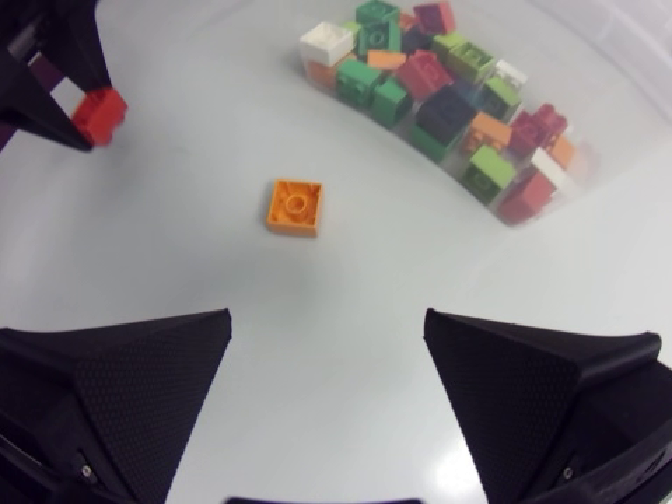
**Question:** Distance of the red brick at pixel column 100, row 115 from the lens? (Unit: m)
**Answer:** Close to 0.133 meters.

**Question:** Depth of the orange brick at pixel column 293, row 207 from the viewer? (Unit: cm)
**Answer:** 21.3 centimeters, roughly.

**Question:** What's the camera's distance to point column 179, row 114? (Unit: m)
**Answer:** 0.256 meters from the camera.

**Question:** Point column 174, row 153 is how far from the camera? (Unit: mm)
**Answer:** I'd estimate 242 millimeters.

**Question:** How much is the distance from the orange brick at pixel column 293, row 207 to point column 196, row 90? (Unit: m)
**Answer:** ~0.177 meters

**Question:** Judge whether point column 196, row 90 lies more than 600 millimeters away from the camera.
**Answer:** No.

